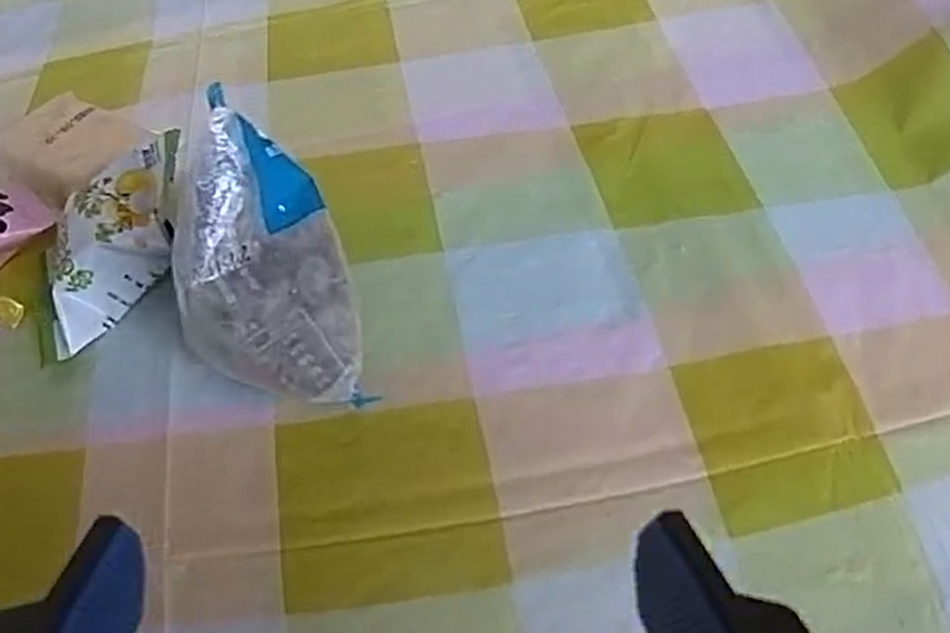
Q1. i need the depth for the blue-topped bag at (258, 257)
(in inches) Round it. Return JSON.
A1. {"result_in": 8}

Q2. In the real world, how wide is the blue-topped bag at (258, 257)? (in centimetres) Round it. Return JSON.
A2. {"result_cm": 4}

